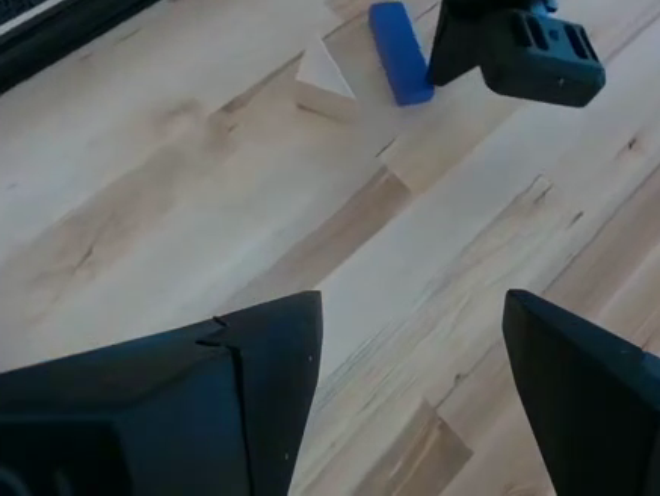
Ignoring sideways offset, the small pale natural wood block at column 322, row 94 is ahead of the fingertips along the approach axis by 0.226 m.
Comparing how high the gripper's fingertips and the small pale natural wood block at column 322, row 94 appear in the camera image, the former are lower.
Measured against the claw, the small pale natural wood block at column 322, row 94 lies left.
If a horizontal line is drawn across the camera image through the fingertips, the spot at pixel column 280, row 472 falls below it.
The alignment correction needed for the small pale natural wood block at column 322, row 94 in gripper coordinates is 0.040 m to the left and 0.029 m up.
